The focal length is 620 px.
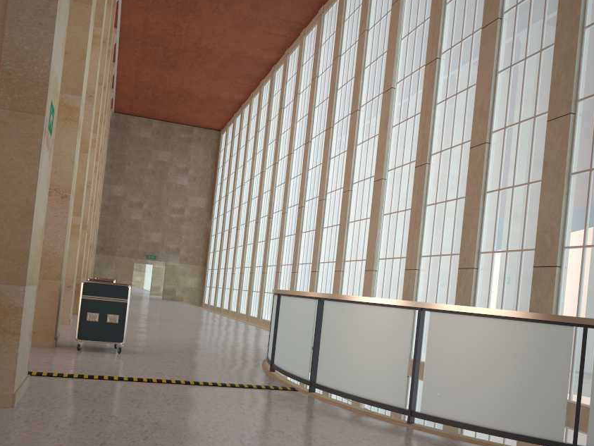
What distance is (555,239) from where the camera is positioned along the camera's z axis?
1427cm

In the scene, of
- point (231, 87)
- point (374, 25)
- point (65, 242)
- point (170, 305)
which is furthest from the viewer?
point (231, 87)

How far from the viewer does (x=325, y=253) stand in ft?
96.2

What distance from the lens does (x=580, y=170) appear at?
14.1 m

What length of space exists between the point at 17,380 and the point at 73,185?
7738mm

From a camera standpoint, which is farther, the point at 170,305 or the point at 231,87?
the point at 231,87

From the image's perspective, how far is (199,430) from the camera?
7.02m

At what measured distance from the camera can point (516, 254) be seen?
1577 cm

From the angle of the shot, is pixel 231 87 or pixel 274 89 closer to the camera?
pixel 274 89

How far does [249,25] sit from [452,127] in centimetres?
2173

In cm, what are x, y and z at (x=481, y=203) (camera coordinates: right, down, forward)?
(510, -53, 1740)

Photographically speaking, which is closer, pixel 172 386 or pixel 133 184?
pixel 172 386

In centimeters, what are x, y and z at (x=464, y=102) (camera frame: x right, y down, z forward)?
(507, -362, 1933)

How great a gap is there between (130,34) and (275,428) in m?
38.3

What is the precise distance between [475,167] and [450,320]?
10208mm

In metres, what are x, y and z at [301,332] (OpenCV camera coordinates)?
(0.09, 2.02, 11.34)

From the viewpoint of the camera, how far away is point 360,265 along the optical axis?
82.5 feet

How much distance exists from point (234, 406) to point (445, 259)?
11652 millimetres

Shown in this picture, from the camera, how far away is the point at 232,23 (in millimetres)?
38148

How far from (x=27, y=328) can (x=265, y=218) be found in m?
33.4

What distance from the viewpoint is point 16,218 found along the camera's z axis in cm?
745

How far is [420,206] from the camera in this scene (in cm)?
2072

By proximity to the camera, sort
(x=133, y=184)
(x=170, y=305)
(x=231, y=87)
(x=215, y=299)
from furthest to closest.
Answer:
(x=133, y=184)
(x=215, y=299)
(x=231, y=87)
(x=170, y=305)
